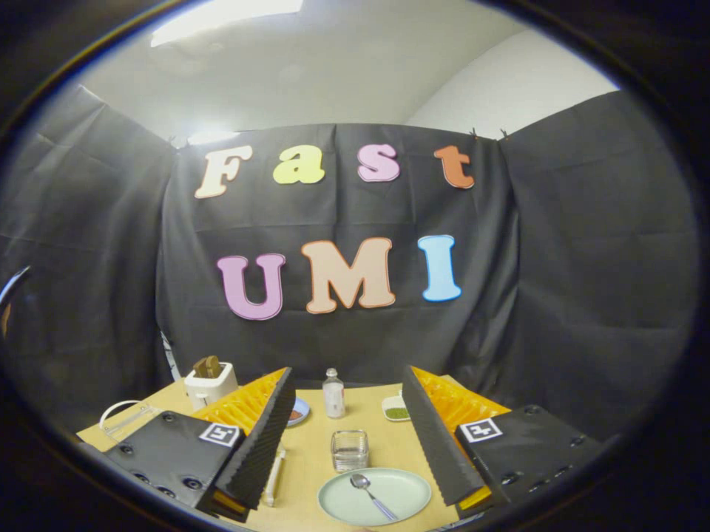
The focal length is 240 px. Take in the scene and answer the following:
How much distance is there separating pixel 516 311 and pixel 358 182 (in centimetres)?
91.5

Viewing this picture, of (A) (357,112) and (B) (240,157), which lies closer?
(B) (240,157)

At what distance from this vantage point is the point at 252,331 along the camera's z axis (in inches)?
34.60

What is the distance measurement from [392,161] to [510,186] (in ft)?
1.833

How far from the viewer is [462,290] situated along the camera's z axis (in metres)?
0.879

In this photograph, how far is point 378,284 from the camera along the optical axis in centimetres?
89.3

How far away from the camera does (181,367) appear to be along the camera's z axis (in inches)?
32.36

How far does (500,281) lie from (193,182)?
1.486m

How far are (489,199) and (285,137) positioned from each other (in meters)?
1.002

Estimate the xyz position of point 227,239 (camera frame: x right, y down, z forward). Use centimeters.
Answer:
(-54.0, -13.7, 92.5)

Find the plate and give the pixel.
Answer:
[406, 484]

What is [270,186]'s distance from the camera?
95.7cm

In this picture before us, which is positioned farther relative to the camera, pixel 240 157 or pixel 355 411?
pixel 240 157

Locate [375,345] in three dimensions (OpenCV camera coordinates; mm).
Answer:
(78, 344, 869)

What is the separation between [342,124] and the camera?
1005 millimetres

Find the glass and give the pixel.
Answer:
(348,450)

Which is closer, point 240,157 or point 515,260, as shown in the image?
point 515,260

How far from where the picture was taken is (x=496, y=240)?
859 millimetres

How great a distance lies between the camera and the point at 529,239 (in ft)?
2.663
